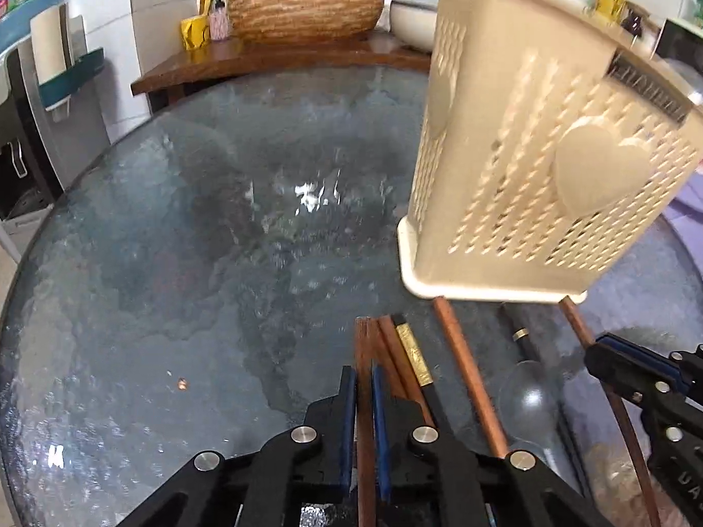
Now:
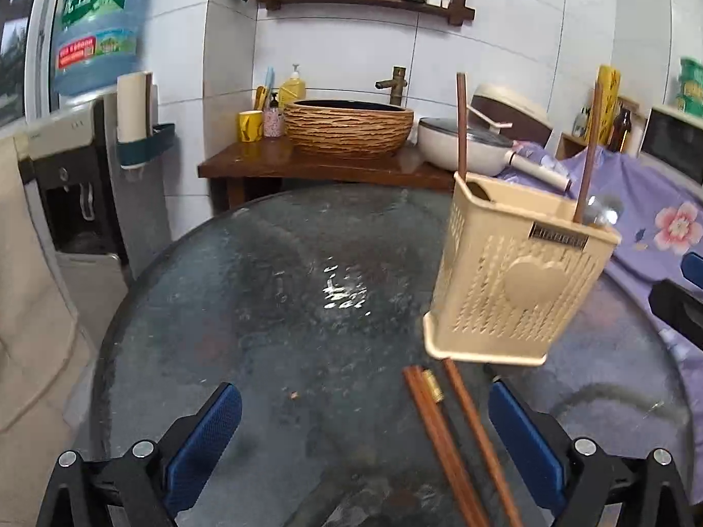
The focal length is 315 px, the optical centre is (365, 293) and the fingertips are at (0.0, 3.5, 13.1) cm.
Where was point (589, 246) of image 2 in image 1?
[689, 126]
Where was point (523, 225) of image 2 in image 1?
[596, 48]
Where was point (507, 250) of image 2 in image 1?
[564, 94]
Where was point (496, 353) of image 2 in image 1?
[519, 286]
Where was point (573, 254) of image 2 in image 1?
[667, 131]
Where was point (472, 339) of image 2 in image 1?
[481, 265]
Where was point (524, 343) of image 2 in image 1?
[564, 273]
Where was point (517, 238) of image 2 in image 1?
[585, 74]
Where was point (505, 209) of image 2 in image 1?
[557, 4]
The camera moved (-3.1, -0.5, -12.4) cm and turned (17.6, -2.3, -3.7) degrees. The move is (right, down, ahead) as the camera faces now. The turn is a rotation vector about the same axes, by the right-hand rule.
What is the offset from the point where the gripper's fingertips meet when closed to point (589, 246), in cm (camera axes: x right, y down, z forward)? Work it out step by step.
Same point in image 1: (689, 126)
Lens distortion: too large to triangulate
Estimated depth ≈ 19.7 cm
Right of the camera ≈ 17.4 cm
Down from the camera ≈ -3.6 cm
From the fingertips = (right, down, depth) - fingertips = (17.4, -3.6, 19.7) - (0.0, 3.5, 13.1) = (17.4, -7.1, 6.6) cm
Would closing now pinch that exact spot? no
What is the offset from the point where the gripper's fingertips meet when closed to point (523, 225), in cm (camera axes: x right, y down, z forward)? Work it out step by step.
Same point in image 1: (596, 48)
Lens distortion: too large to triangulate
Estimated depth ≈ 19.5 cm
Right of the camera ≈ 10.9 cm
Down from the camera ≈ -4.7 cm
From the fingertips = (right, down, depth) - fingertips = (10.9, -4.7, 19.5) - (0.0, 3.5, 13.1) = (10.9, -8.2, 6.4) cm
Would closing now pinch that exact spot? no
